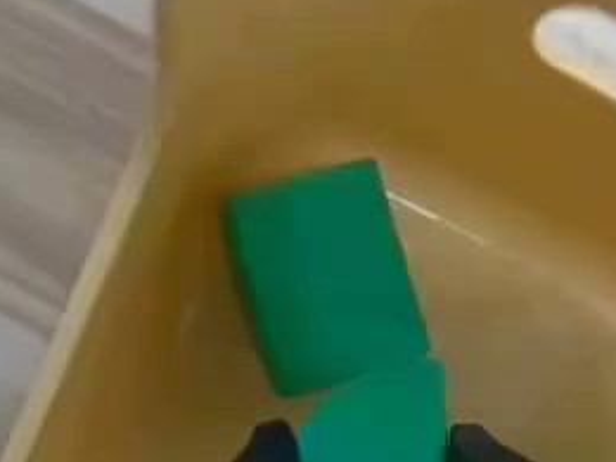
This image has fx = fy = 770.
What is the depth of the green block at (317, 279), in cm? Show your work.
True span ≈ 3.0 cm
Opposite edges: (244, 302), (401, 255)
Span in the image = √((401 - 244)² + (302 - 255)²) = 164 px
Depth = focal length · true span / span in the image = 770 · 3.0 / 164 = 14.1 cm
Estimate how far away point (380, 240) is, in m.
0.141
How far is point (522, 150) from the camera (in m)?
0.144
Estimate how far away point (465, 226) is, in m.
0.168
